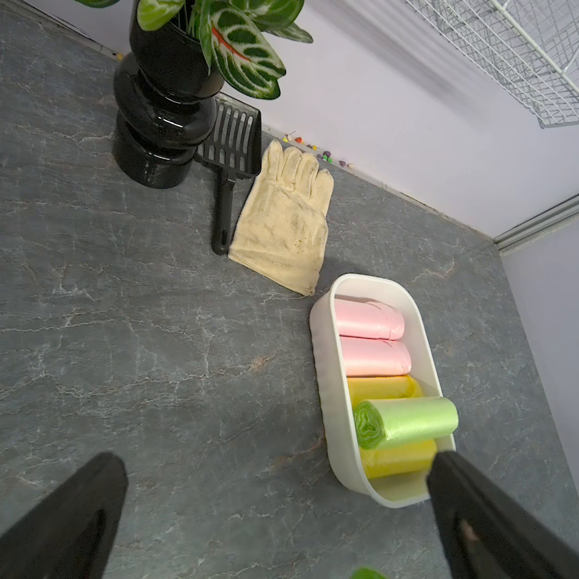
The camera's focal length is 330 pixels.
- finger-to-white plastic storage box seen at (325, 401) gap: 0.31 meters
